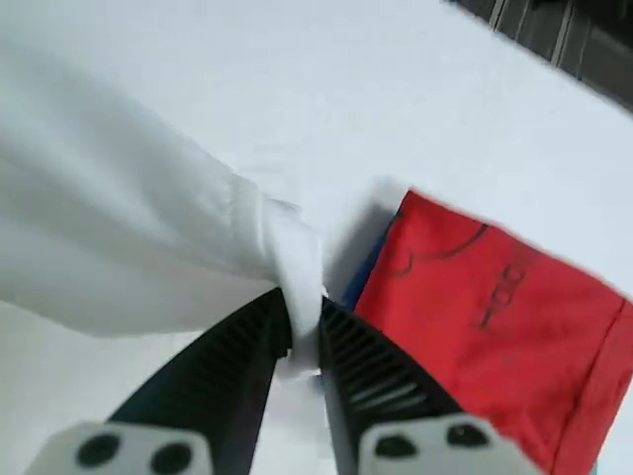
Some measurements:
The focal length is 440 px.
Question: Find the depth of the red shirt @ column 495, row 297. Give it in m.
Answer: around 0.265 meters

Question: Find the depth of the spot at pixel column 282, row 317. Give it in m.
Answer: around 0.129 meters

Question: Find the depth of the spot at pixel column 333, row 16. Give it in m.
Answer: around 0.337 meters

